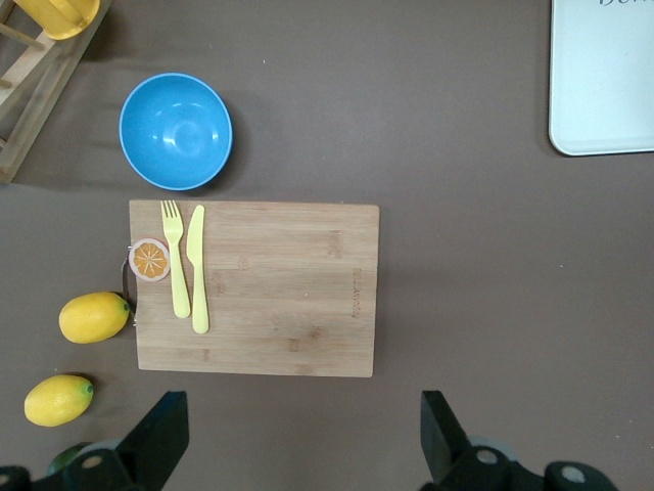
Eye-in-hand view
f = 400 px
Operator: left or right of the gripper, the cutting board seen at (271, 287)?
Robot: left
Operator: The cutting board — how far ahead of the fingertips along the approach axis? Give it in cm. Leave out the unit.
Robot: 36.6
